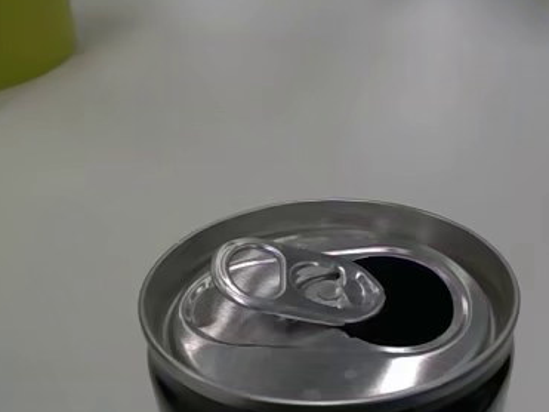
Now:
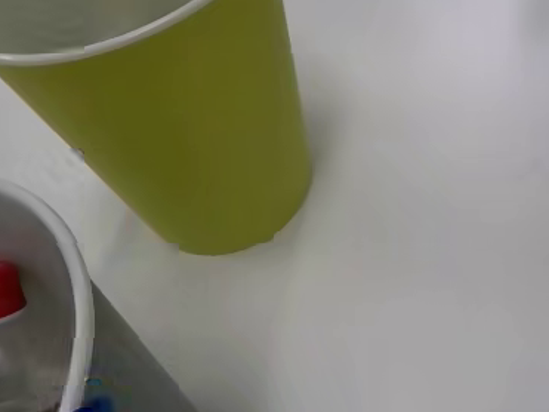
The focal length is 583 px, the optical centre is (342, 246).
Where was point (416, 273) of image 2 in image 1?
[146, 149]
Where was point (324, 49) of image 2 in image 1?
out of view
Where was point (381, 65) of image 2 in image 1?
out of view
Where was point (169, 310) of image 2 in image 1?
out of view
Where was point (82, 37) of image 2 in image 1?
out of view
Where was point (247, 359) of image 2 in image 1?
out of view
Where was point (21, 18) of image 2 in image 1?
out of view
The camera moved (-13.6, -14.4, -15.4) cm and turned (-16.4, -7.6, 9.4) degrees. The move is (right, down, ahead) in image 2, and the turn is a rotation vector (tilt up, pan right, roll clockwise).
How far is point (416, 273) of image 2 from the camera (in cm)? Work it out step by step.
Match in image 1: (146, 149)
Lens distortion: small
With the camera's turn undone = (146, 149) rotated by (16.4, 7.6, -9.4) degrees = (189, 2)
Shift in y = 2 - 273 = -271 px
Pixels from centre = 2 - 246 = -244 px
Depth = (focal length × move down - pixels from centre × move ahead) / shift = (583 × (-14.4) - (-244) × (-15.4)) / (-271) = (-8395.2 - 3757.6) / (-271) = -12152.8 / (-271) = 44.8 cm
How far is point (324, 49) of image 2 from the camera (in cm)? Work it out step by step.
Match in image 1: out of view, so can't triangulate
Depth by eye ≈ 61.1 cm
